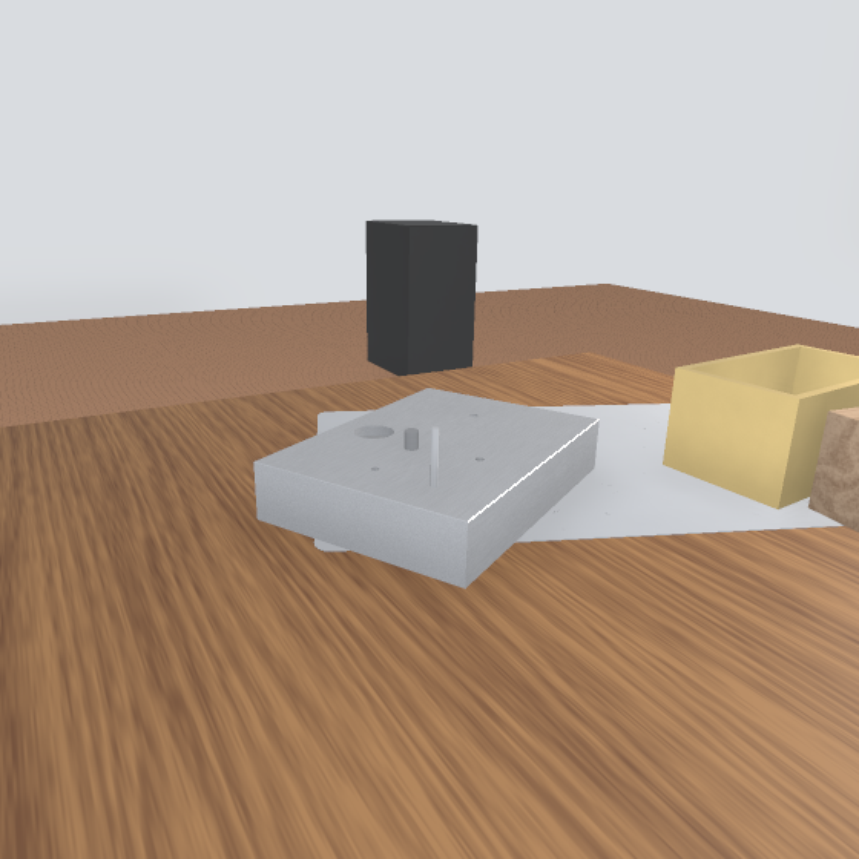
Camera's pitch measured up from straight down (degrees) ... 71 deg
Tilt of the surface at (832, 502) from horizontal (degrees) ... 90 deg
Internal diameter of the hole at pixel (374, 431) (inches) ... 1 inch
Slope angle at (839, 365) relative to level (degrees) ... 90 deg
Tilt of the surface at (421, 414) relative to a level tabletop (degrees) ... 0 deg
